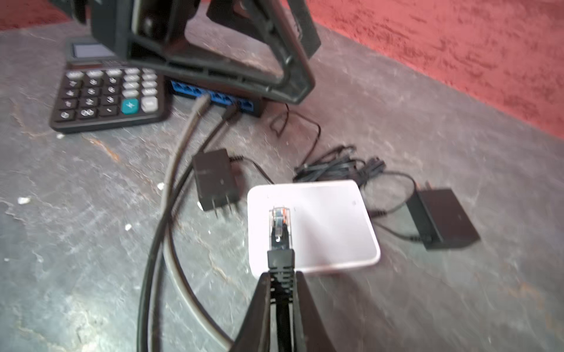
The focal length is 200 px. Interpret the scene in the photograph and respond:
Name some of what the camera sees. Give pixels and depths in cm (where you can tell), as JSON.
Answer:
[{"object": "plug", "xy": [279, 225], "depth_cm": 10.5}, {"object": "grey cable", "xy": [201, 103]}, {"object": "switch", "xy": [219, 98], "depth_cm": 27.3}, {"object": "black cable", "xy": [227, 116]}, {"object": "white box", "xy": [323, 225], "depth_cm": 16.6}]

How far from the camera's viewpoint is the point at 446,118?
31.2cm

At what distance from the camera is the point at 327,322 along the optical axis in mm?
147

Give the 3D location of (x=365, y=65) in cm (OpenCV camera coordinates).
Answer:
(17.4, -19.6, 39.5)

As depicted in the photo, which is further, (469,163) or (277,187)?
(469,163)

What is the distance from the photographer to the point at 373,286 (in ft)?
0.538

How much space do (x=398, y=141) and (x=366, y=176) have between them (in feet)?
0.299

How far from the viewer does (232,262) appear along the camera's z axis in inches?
6.51

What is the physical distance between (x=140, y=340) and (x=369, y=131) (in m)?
0.305

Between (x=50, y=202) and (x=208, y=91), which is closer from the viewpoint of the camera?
(x=50, y=202)

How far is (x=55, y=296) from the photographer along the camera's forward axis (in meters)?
0.142

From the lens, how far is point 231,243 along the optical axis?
17.4 centimetres

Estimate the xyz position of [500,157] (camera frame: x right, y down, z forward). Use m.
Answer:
(0.305, -0.017, 0.271)

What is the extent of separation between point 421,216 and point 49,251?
1.060 ft

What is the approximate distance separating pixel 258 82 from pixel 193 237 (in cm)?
14.0

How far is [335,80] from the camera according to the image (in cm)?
35.3

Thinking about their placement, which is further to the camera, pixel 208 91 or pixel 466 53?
pixel 466 53

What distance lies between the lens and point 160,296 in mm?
148
